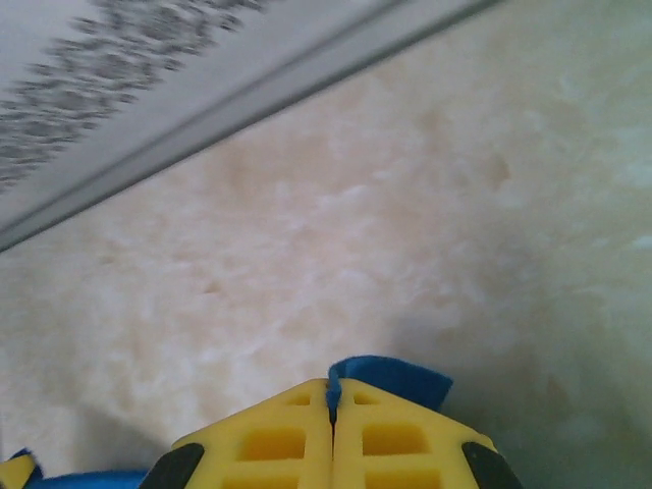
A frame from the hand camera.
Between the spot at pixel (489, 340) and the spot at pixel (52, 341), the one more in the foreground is the spot at pixel (489, 340).
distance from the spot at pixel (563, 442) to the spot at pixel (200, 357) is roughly 26.3 cm
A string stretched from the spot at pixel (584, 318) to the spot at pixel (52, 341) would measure 55.1 cm.
